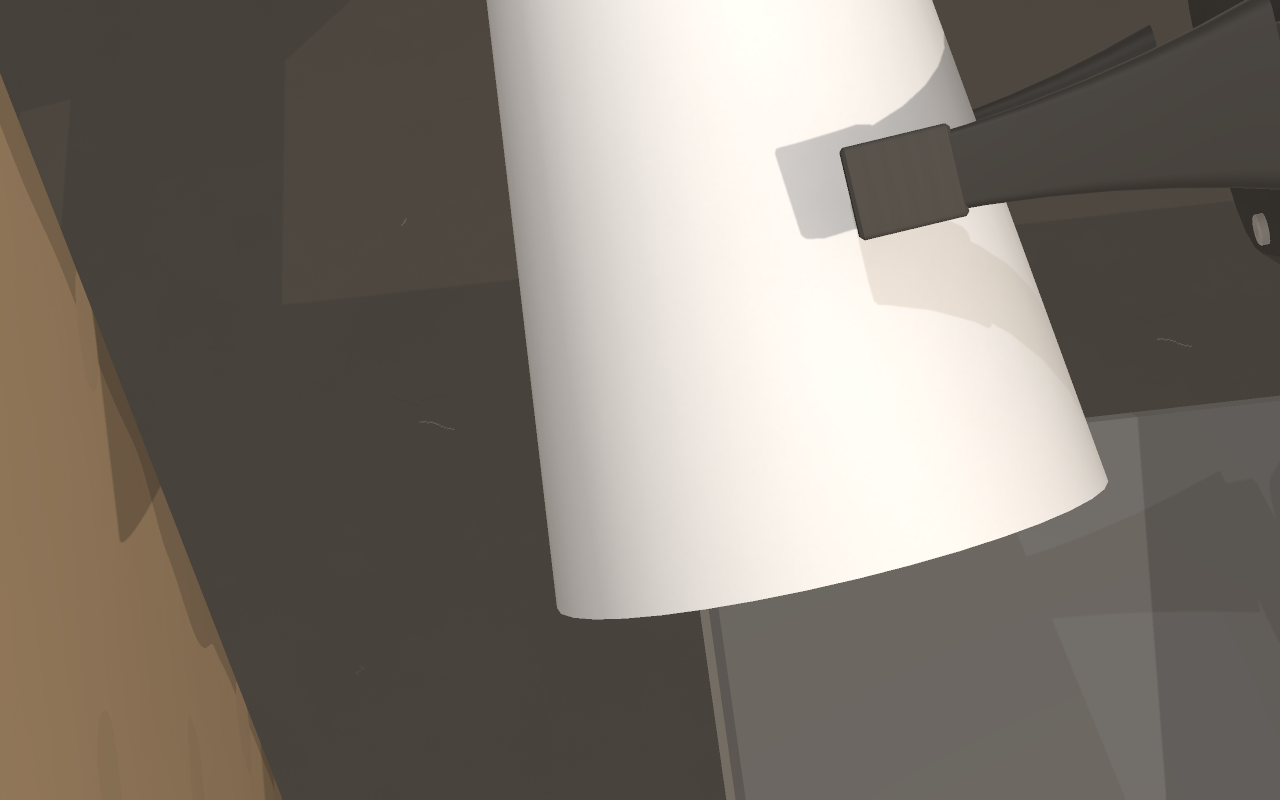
how far away is the spot at pixel (108, 98) from the camera in this shot
[cm]
147.0 cm.

Let me know the depth of the spot at pixel (88, 706). [cm]
50.1 cm.

Can you tell me whether the spot at pixel (725, 624) or the spot at pixel (736, 498) is closer to the camera?
The spot at pixel (736, 498).

From where this photo was taken, how far away is the spot at pixel (637, 576)? [cm]
42.2 cm.

Depth ordering question: the spot at pixel (948, 558) in front of the spot at pixel (903, 349) relative to the camera?
No.

Give the 3D distance separating the spot at pixel (903, 349) and the spot at pixel (637, 576). [cm]
5.0 cm.

